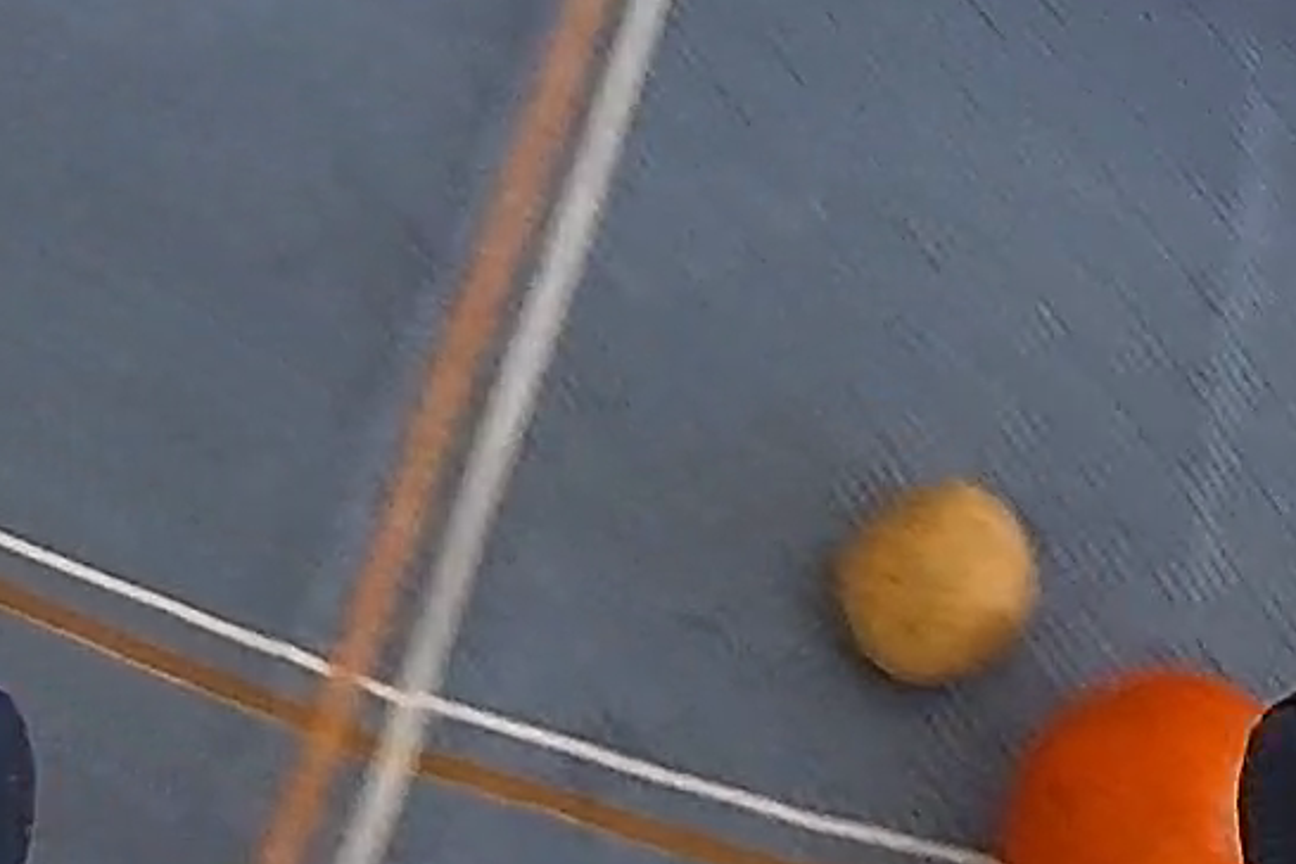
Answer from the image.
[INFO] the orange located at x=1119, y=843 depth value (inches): 5.8
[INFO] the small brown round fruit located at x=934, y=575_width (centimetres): 2.5
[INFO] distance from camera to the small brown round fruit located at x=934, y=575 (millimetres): 173
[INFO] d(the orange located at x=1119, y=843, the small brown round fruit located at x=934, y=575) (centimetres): 4.1
